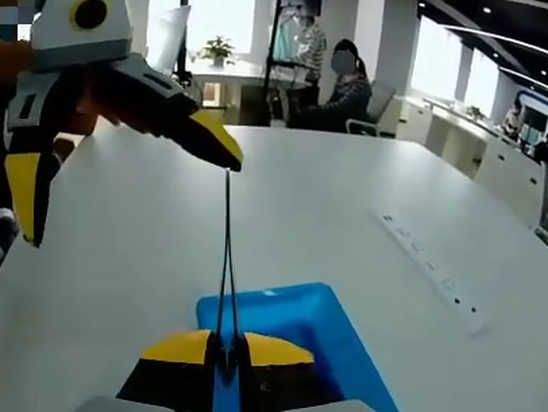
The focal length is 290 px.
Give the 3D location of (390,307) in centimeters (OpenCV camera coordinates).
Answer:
(14.4, 12.0, 31.0)

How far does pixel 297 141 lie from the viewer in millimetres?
778

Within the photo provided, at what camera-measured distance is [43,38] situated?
0.112m

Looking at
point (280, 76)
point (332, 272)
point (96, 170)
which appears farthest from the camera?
point (280, 76)

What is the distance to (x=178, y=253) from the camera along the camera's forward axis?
0.329 metres

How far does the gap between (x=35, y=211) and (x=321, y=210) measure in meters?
0.421

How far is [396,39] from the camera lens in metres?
3.478

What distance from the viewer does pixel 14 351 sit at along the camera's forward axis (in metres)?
0.154

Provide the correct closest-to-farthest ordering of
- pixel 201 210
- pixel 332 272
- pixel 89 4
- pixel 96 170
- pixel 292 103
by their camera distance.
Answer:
pixel 89 4 < pixel 332 272 < pixel 201 210 < pixel 96 170 < pixel 292 103

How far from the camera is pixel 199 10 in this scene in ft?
10.912

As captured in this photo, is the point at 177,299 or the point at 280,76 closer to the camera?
the point at 177,299

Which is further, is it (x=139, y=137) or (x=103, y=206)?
(x=139, y=137)

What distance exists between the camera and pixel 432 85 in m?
4.478

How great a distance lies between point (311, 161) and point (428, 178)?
0.360 metres

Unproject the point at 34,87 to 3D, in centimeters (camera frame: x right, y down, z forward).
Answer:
(-14.7, -7.7, 12.0)

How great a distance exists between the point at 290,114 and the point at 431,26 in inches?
163.96

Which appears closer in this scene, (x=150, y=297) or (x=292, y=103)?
(x=150, y=297)

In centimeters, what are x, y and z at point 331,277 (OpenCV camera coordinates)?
(7.2, 8.7, 34.0)

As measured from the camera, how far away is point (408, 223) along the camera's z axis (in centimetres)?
48.8

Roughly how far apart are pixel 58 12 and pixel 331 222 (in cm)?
43.2

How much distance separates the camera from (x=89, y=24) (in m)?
0.129

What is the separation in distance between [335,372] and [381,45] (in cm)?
435.7

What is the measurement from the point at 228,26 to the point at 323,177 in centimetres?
403.4
